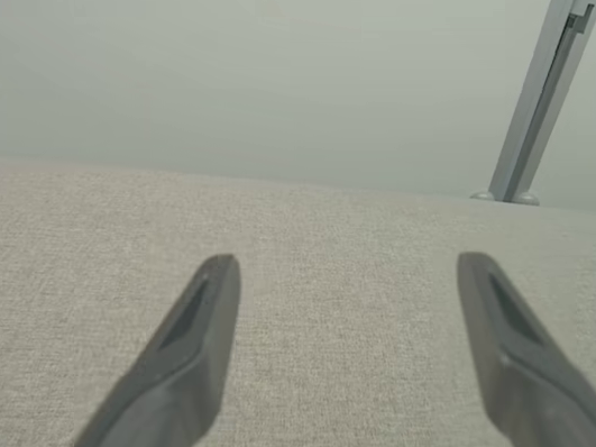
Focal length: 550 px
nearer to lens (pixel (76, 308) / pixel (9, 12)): pixel (76, 308)
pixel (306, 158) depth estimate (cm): 69.0
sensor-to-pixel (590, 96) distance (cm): 66.9
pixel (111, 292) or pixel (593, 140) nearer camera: pixel (111, 292)
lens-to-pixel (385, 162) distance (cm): 69.5
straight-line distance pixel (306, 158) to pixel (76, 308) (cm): 45.2
